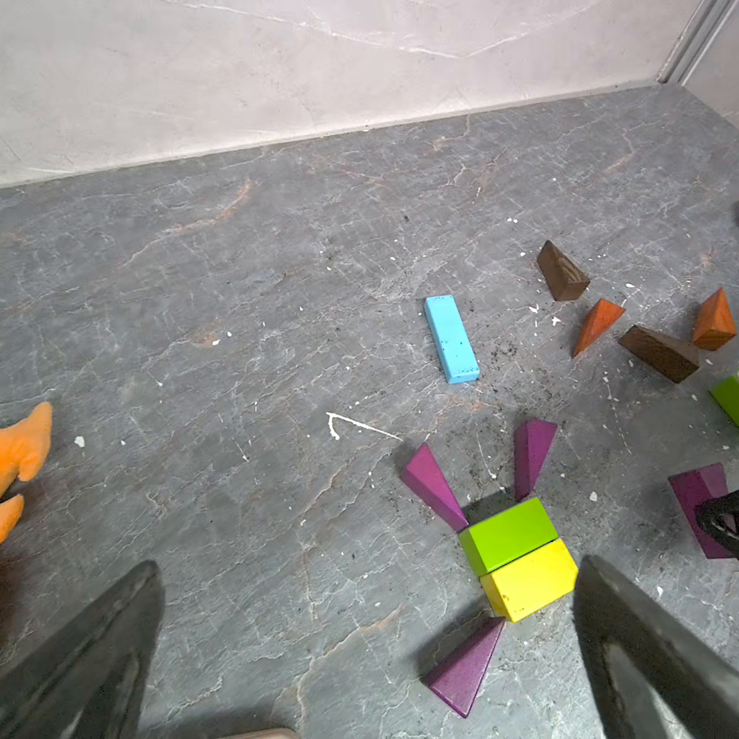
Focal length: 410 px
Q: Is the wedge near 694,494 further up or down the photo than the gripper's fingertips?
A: The wedge near 694,494 is further up in the photo.
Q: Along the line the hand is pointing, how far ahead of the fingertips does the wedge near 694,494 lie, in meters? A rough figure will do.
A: 0.17 m or so.
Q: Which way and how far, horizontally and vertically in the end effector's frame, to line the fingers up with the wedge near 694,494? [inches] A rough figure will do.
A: It's 10 in right and 6 in down in the gripper's frame.
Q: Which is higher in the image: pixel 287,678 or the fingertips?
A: In the image, the fingertips appear higher than pixel 287,678.
